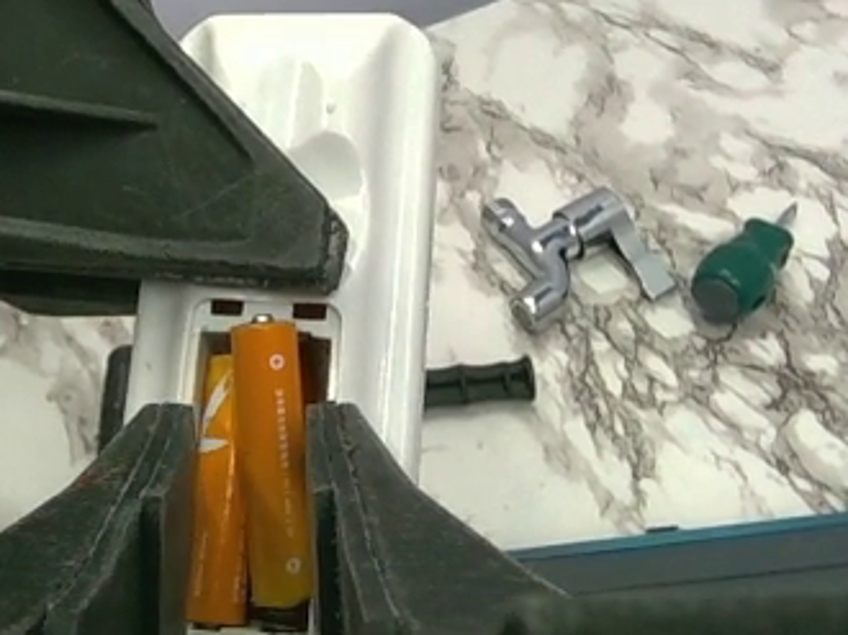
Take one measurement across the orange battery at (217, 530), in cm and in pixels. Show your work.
Physical span: about 4.1 cm
Edges: (217, 356), (217, 626)
Span in pixels = 626 - 356 = 270 px
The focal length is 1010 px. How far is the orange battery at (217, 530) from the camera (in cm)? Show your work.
Depth = focal length * physical span / span in pixels = 1010 * 4.1 / 270 = 15.3 cm
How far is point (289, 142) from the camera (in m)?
0.17
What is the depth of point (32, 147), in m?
0.17
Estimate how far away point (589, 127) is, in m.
0.60
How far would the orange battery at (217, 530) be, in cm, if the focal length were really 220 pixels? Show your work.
Depth = focal length * physical span / span in pixels = 220 * 4.1 / 270 = 3.3 cm
